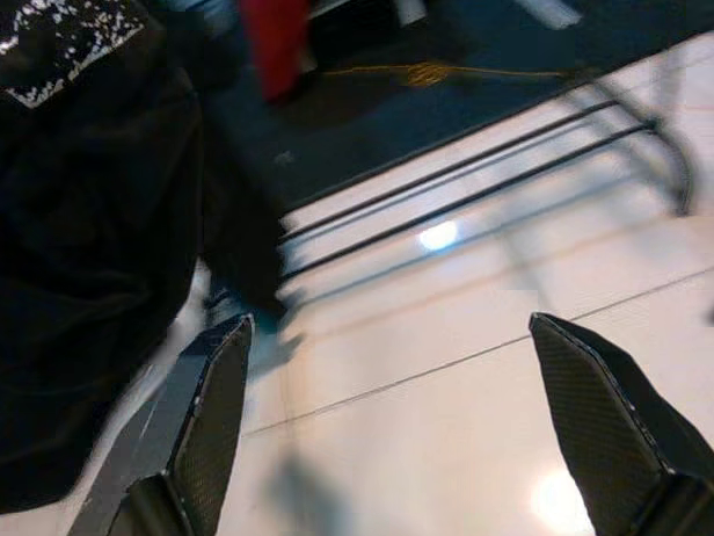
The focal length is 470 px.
(1) In this image, is the spot at pixel (308,464) over 500 millimeters away from the camera? Answer yes or no.
Solution: yes
(2) The spot at pixel (665,407) nearer to the lens than the spot at pixel (290,342)? Answer yes or no.
Solution: yes
(3) Camera-wise, the spot at pixel (631,258) or the spot at pixel (153,406), which is closer?
Solution: The spot at pixel (153,406) is the nearer one.
(4) is the spot at pixel (328,486) nearer to camera compared to the spot at pixel (646,477)
Answer yes or no.
Solution: no
